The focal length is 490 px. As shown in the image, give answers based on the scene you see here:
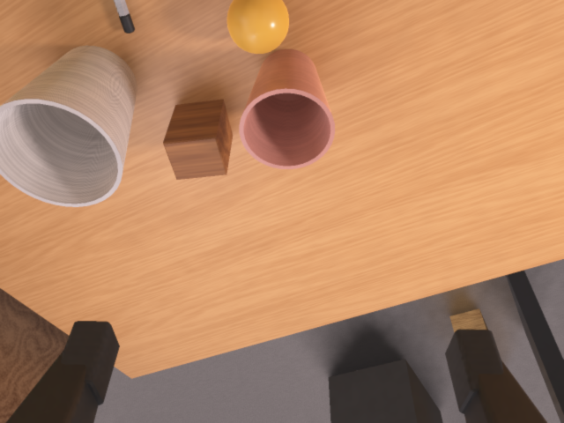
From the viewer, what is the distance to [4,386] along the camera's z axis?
62.8cm

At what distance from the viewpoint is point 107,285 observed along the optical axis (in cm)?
57.9

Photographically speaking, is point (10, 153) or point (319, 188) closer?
point (10, 153)

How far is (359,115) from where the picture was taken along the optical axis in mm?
416

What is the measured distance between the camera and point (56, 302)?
1.984 ft

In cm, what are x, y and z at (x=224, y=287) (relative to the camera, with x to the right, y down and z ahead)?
(-6.8, 8.9, 57.9)

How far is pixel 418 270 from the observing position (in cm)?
55.1

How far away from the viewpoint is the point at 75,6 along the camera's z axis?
358 mm

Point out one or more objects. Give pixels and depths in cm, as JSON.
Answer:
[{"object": "ball", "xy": [257, 24], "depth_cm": 32.2}, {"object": "cup", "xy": [287, 116], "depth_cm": 39.0}, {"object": "block", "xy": [199, 139], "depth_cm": 36.8}]

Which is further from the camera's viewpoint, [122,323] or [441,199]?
[122,323]

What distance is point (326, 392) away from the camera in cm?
248.1

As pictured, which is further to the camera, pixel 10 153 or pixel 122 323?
pixel 122 323

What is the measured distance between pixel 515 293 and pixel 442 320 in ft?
1.591

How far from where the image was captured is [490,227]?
504 millimetres

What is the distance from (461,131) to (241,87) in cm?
19.1

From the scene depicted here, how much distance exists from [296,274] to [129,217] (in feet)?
0.630

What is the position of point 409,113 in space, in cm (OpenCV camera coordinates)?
(10.7, -8.2, 41.4)

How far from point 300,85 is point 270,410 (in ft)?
8.436
